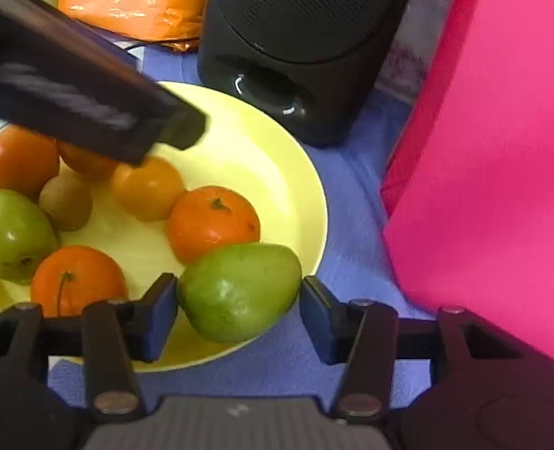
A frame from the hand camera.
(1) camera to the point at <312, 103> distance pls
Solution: From the viewpoint of this photo, the point at <312, 103> is 25.6 centimetres away.
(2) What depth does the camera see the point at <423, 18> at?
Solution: The distance between the lens and the point at <423, 18> is 31.7 centimetres.
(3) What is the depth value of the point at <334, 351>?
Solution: Seen from the camera, the point at <334, 351> lies at a depth of 9.7 centimetres.
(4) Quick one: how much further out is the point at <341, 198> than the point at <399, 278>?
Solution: Taking the point at <399, 278> as the reference, the point at <341, 198> is farther away by 4.9 centimetres.
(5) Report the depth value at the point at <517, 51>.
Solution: The camera sees the point at <517, 51> at a depth of 14.4 centimetres.
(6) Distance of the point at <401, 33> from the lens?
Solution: The point at <401, 33> sits 33.2 centimetres from the camera.
